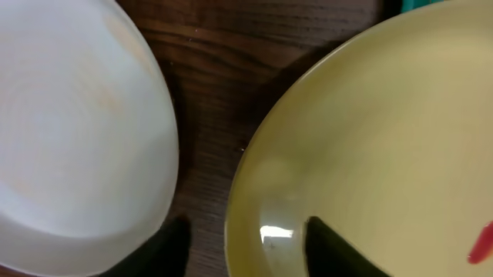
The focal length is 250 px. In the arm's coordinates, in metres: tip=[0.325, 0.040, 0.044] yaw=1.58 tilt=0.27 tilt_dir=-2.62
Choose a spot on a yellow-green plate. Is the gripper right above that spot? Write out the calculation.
Yellow-green plate: pixel (370, 138)
Spot straight below the gripper: (254, 189)
Offset right in the image ≈ 0.055 m
Offset up in the image ≈ 0.028 m
Image right, in the arm's axes = (cos(yaw), sin(yaw)) = (cos(1.58), sin(1.58)) = (-0.009, 1.000)
Image up, in the arm's axes = (-sin(yaw), cos(yaw)) = (-1.000, -0.009)
Move = offset right × image right + offset up × image up = 0.055 × (-0.009, 1.000) + 0.028 × (-1.000, -0.009) = (-0.028, 0.055) m
Target = tip + move = (0.325, 0.040) + (-0.028, 0.055) = (0.297, 0.095) m
Length of the move = √((-0.028)² + 0.055²) = 0.062 m
Lined up (within 0.02 m)? 0.062 ≥ 0.02, so no
